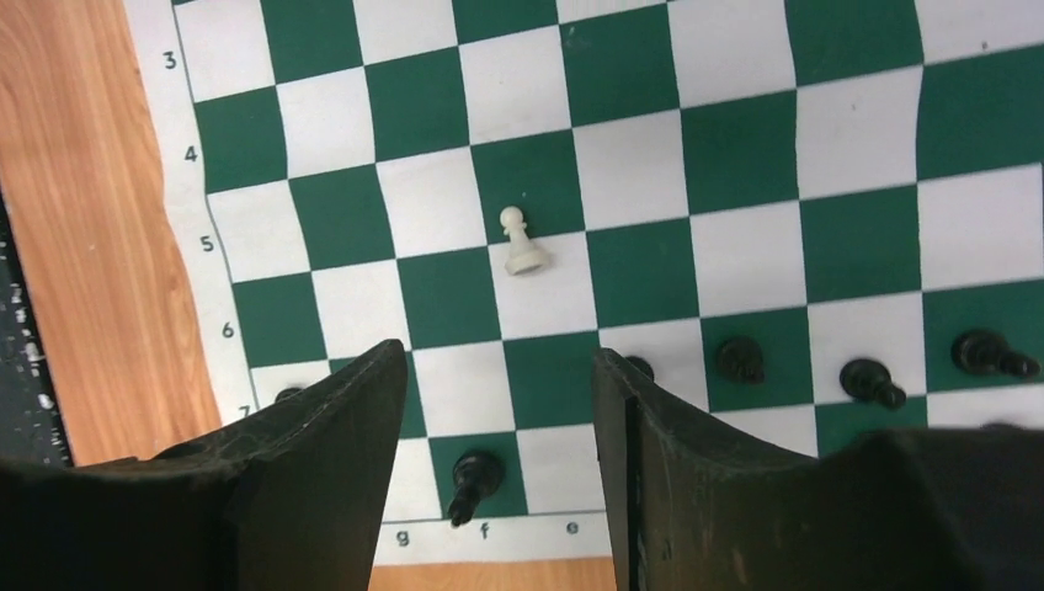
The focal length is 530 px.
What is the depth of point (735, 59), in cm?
17.7
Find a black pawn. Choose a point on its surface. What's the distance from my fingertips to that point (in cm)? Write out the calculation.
Where the fingertips would meet: pixel (495, 356), depth ~ 14.9 cm
Black pawn: pixel (480, 467), depth ~ 20.8 cm
Forward = object depth - fingertip depth = 20.8 - 14.9 = 5.9 cm
Right of the fingertips ~ -0.8 cm
Down from the fingertips ~ 5.1 cm
Total distance = sqrt(forward**2 + right**2 + down**2) = sqrt(5.9**2 + (-0.8)**2 + 5.1**2) = 7.8 cm
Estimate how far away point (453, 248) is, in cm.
20.3
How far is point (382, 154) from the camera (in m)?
0.201
